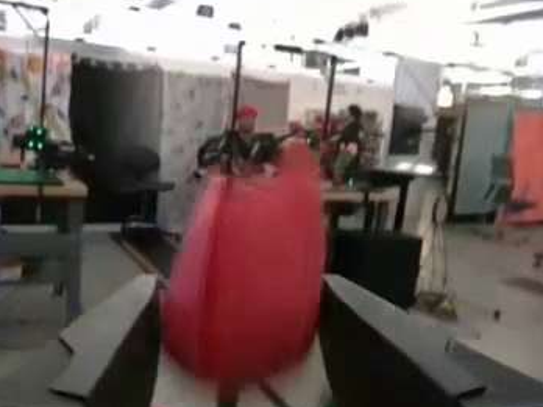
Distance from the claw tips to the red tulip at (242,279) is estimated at 15 mm.
